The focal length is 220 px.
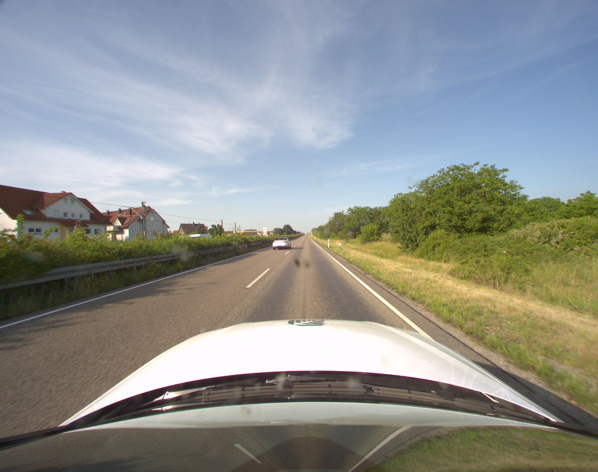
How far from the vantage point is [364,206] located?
7448cm

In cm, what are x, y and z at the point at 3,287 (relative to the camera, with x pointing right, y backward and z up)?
(-645, -482, -111)

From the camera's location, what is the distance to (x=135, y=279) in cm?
764

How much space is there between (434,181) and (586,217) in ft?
55.1

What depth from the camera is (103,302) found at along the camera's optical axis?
540 centimetres

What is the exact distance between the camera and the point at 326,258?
14.8 metres

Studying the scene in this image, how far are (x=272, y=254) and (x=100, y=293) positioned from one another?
523 inches

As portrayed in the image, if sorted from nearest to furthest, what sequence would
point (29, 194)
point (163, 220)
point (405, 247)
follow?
point (405, 247) < point (29, 194) < point (163, 220)

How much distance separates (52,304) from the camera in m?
5.35

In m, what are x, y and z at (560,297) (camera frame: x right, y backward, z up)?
(7.48, -6.50, -1.79)

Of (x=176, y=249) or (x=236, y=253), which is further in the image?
(x=236, y=253)

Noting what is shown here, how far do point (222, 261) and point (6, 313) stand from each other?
9.66 m

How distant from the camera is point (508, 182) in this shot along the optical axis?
2578 cm

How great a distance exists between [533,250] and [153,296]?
18.8 metres

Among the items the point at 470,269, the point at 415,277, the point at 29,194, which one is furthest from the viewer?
the point at 29,194

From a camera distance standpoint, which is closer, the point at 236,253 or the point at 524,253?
the point at 524,253

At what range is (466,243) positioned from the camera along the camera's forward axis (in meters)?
15.4

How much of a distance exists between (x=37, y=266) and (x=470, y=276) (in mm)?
13588

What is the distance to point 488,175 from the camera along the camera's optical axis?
95.5 ft

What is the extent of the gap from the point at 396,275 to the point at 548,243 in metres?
14.5

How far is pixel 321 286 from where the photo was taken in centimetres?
667

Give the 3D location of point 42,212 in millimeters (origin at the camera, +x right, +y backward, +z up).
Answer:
(-41539, -35687, 3555)

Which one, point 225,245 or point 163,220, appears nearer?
point 225,245
